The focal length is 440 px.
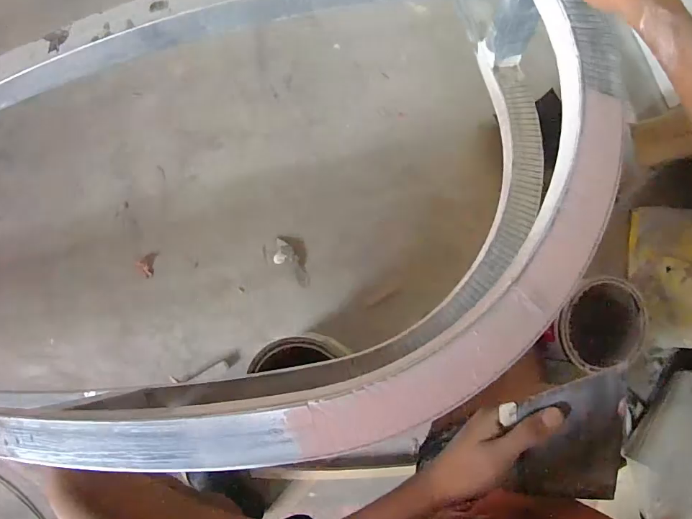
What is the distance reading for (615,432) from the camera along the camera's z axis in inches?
11.09

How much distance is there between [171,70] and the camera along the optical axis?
89.3 centimetres

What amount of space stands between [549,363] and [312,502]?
52.6 centimetres

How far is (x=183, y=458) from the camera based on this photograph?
0.319m

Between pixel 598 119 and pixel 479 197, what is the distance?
0.534 metres

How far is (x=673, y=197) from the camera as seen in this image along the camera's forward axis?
75.2 cm

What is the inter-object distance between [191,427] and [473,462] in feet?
0.721

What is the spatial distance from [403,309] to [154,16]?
0.649 meters

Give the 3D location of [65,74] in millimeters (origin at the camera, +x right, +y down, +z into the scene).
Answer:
(-334, -190, 403)

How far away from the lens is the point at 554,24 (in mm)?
387

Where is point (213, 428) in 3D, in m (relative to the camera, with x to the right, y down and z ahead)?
(-0.106, 0.136, 0.321)

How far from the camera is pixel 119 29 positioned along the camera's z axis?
1.246 ft

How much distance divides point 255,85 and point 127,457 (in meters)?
0.780

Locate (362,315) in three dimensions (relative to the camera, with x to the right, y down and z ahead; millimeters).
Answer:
(29, 106, 830)

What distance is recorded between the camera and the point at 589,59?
34.9cm

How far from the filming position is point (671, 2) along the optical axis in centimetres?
26.4

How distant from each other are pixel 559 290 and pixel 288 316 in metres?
0.586

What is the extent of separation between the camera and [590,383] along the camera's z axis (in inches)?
11.02
